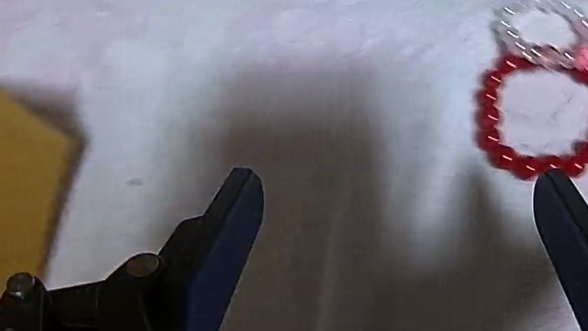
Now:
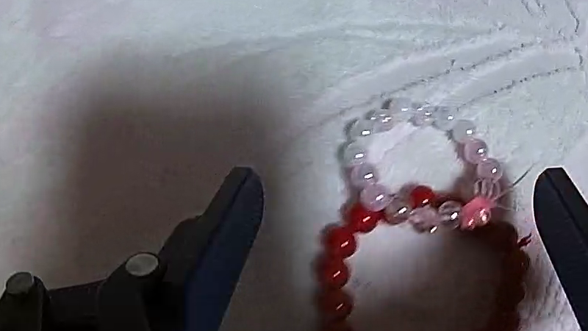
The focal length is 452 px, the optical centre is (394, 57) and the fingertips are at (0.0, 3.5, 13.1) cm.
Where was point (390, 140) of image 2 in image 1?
[526, 20]
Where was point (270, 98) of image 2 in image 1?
out of view
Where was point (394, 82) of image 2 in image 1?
out of view
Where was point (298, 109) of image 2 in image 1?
[463, 3]
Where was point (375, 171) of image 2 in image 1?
[518, 35]
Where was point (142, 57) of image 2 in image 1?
out of view
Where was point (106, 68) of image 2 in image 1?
out of view
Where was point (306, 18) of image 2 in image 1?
out of view
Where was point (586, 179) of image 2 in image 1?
out of view
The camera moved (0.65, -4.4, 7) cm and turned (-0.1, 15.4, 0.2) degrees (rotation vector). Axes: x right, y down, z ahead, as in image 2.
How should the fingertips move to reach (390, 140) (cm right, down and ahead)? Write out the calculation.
Same point in image 1: (526, 20)
Lens distortion: small
Corrected for the turn = (526, 20) rotated by (0.1, -15.4, -0.2) degrees = (401, 20)
Disparity in y = 20 - 140 = -120 px
Pixels from centre = 20 - 57 = -37 px
Depth = (focal length * move down - pixels from centre * move ahead) / disparity = (452 * (-4.4) - (-37) * 7) / (-120) = (-1988.8 - (-259)) / (-120) = -1729.8 / (-120) = 14.4 cm
Right of the camera = (x - centre x) * depth / focal length = (390 - 394) * 14.4 / 452 = -0.1 cm
Down from the camera = (y - centre y) * depth / focal length = (140 - 57) * 14.4 / 452 = 2.6 cm
From the fingertips = (right, down, depth) - fingertips = (-0.1, 2.6, 14.4) - (0.0, 3.5, 13.1) = (-0.1, -0.9, 1.3) cm
Between the fingers? no
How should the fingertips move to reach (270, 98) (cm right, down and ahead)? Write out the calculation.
Same point in image 1: out of view, so can't triangulate
Depth: about 15.4 cm
Right of the camera = (x - centre x) * depth / focal length = (270 - 394) * 15.4 / 452 = -4.2 cm
Down from the camera = (y - centre y) * depth / focal length = (98 - 57) * 15.4 / 452 = 1.4 cm
From the fingertips = (right, down, depth) - fingertips = (-4.2, 1.4, 15.4) - (0.0, 3.5, 13.1) = (-4.2, -2.1, 2.3) cm
Between the fingers? no
